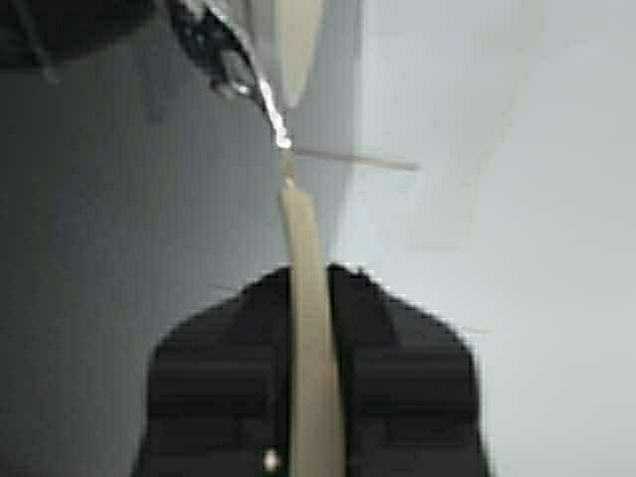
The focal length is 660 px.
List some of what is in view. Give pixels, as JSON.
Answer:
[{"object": "pale handle", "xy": [309, 328]}]

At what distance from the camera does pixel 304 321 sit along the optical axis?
102 millimetres
